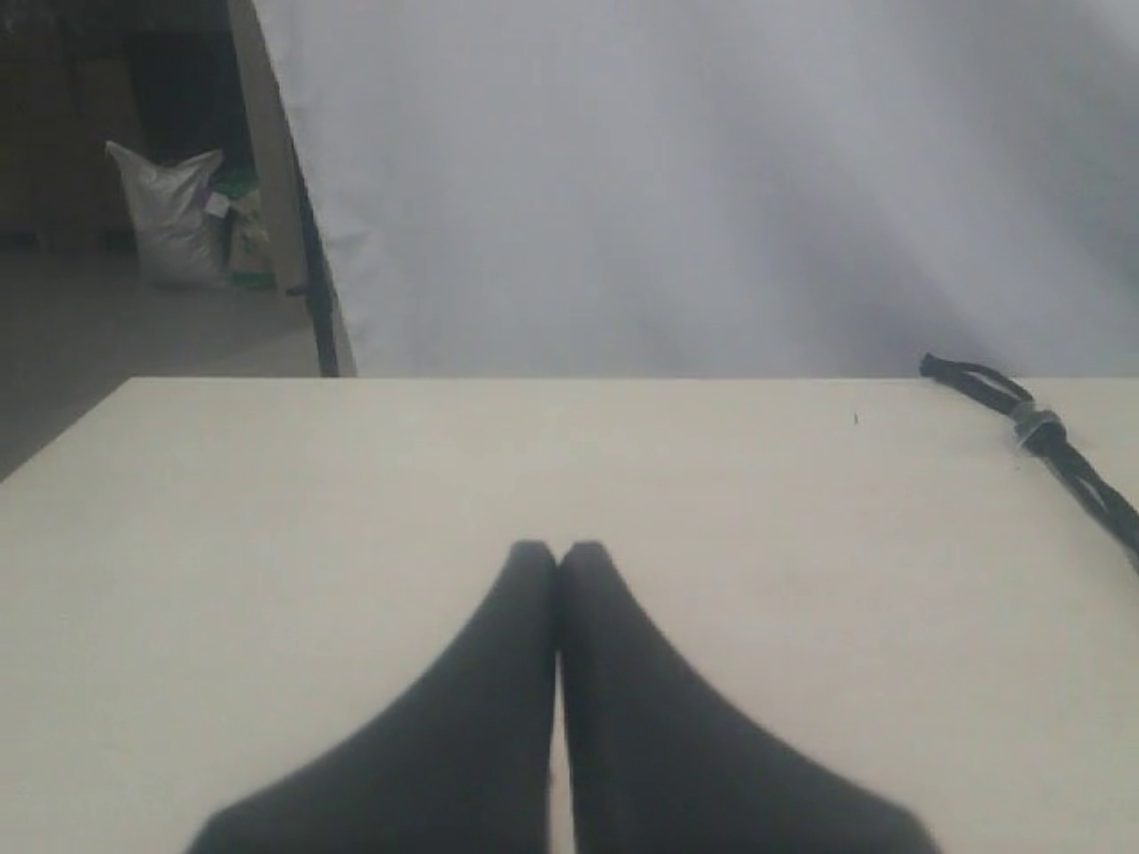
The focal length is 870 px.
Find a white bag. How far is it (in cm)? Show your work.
Pixel: (175, 232)
Edge pixels: (165, 167), (170, 288)
Apparent size = sqrt((170 - 165)^2 + (288 - 167)^2) = 121 px
Real size: about 29.1 cm
Depth = focal length * real size / apparent size = 870 * 29.1 / 121 = 209.2 cm
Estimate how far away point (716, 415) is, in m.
0.625
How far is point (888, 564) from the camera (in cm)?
45.9
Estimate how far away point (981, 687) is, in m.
0.379
